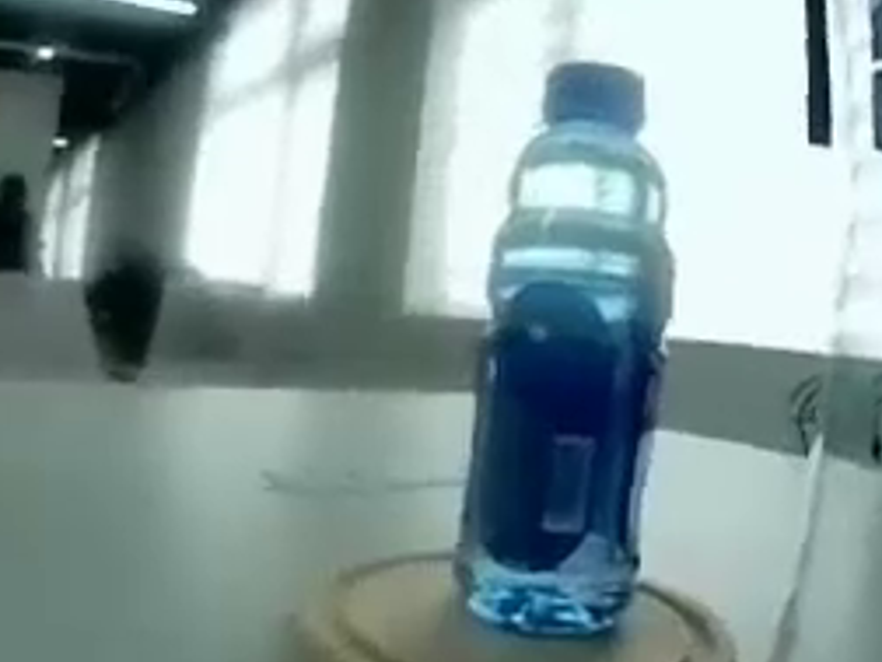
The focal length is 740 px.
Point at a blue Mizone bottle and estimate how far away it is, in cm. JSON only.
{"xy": [582, 264], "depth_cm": 24.3}
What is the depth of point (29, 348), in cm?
126.6
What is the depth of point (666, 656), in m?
0.252
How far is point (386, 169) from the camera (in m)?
2.581
